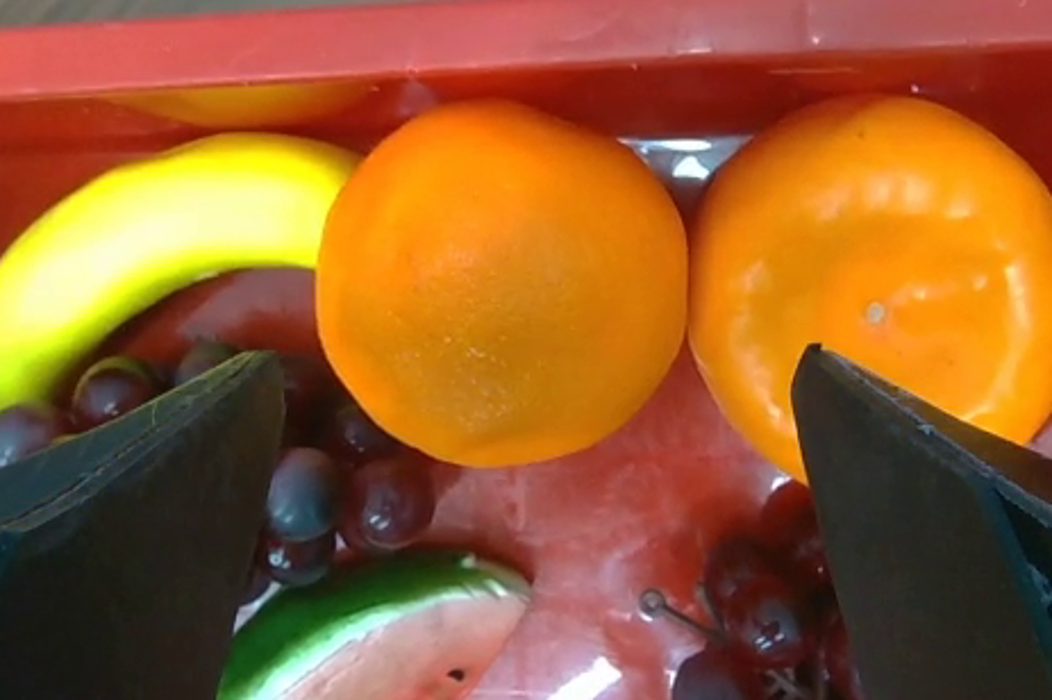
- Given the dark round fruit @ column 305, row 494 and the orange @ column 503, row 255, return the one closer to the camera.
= orange
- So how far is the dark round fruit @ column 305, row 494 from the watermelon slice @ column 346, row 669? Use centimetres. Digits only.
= 5.8
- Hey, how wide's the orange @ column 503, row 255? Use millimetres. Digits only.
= 71
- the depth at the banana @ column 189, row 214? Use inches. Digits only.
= 8.3
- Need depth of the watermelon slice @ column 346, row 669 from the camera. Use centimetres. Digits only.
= 22.0
